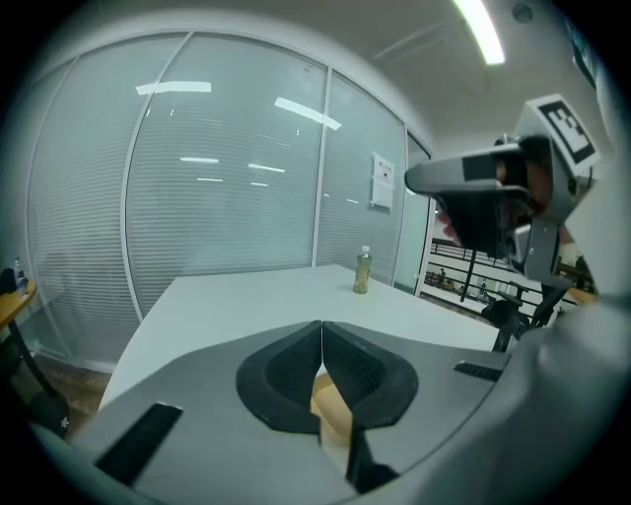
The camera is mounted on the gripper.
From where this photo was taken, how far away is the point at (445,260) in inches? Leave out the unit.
81.1

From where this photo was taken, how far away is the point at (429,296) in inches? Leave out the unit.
81.2

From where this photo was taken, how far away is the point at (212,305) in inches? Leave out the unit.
17.5

